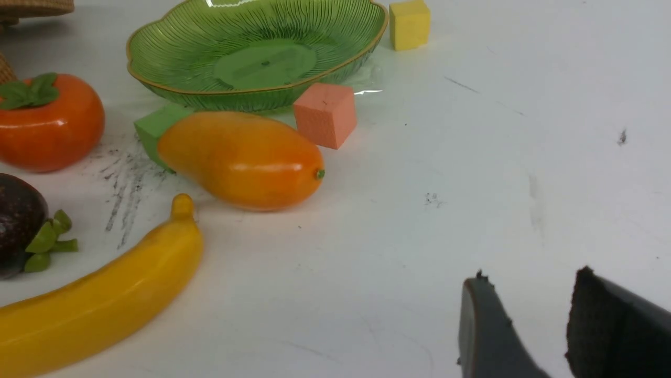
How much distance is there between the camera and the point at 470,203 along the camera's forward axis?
0.314m

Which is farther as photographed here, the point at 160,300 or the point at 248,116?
the point at 248,116

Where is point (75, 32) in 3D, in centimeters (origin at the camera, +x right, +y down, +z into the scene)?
(-34.1, -20.9, 60.4)

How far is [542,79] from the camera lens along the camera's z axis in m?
0.416

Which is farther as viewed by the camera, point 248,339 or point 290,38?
point 290,38

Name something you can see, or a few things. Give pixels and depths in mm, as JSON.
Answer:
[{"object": "mango", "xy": [240, 161], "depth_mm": 287}]

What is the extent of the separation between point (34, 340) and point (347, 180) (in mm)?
206

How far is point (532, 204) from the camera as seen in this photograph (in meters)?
0.308

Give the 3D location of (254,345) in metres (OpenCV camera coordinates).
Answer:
(-0.048, 0.078, 0.252)

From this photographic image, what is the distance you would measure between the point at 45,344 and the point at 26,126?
7.28 inches

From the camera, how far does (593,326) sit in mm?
103

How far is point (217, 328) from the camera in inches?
10.32

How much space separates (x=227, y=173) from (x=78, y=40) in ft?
1.409

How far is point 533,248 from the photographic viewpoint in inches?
11.10

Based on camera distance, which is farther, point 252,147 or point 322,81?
point 322,81

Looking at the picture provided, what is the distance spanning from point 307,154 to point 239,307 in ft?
0.326

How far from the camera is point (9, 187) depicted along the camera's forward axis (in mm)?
283

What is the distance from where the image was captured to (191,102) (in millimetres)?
399
